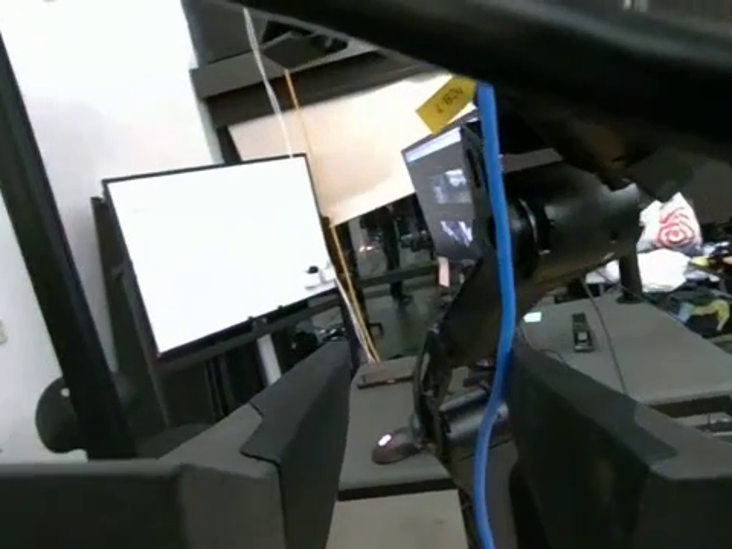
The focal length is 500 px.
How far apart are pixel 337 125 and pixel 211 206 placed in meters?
0.997

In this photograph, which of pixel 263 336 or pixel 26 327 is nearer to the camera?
pixel 26 327

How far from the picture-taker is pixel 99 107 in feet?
9.140

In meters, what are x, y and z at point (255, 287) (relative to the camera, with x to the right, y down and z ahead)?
(-0.635, 0.075, 2.873)

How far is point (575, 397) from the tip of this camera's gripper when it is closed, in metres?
0.039

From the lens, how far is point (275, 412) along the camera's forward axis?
71 millimetres

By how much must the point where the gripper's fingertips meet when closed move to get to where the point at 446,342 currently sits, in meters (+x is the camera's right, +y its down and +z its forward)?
(0.051, 0.036, 0.291)

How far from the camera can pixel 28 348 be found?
247.8 cm

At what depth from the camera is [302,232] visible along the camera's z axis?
10.166ft

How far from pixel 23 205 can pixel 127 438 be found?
0.261 m

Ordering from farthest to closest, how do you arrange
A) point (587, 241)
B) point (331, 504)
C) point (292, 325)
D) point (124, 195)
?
point (292, 325)
point (124, 195)
point (587, 241)
point (331, 504)

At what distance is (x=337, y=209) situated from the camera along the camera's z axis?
327.1cm

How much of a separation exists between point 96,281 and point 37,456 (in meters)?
0.908

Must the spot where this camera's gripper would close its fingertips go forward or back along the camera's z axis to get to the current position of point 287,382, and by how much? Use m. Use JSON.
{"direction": "back", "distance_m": 0.025}

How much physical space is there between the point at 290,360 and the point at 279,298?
2.040 ft

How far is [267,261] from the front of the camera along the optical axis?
2.936 meters

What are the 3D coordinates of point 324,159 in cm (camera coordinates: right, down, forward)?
(-26.9, -75.1, 322.4)

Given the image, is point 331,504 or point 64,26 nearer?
point 331,504

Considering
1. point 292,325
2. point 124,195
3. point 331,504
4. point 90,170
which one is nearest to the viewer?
point 331,504

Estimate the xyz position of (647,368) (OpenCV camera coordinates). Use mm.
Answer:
(491, 163, 834)

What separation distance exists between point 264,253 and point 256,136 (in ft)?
2.815

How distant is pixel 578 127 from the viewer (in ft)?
0.645

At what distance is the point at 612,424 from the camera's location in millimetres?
65

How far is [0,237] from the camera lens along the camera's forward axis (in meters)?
2.450

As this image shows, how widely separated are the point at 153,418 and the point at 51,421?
0.605 m

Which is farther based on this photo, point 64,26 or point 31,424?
point 64,26

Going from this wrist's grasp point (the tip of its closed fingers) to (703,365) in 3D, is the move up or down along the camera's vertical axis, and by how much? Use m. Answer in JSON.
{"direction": "down", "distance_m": 0.134}
